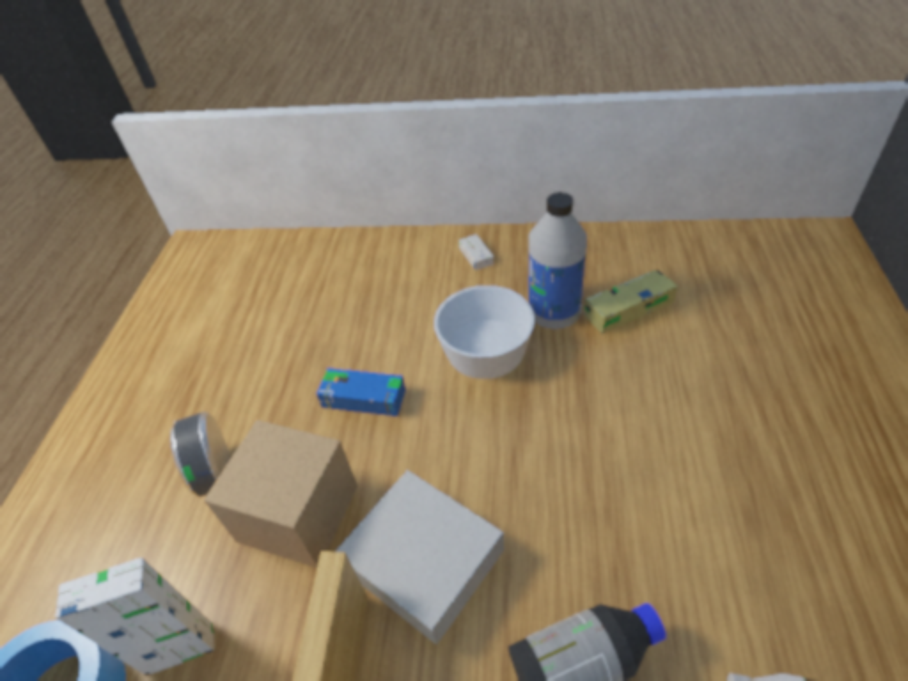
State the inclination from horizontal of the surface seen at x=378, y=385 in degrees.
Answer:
0 degrees
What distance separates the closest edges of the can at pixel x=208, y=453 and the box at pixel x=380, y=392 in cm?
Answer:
11.0 cm
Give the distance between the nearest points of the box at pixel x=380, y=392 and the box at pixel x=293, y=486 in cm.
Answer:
8.3 cm
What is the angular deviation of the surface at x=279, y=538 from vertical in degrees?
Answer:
0 degrees
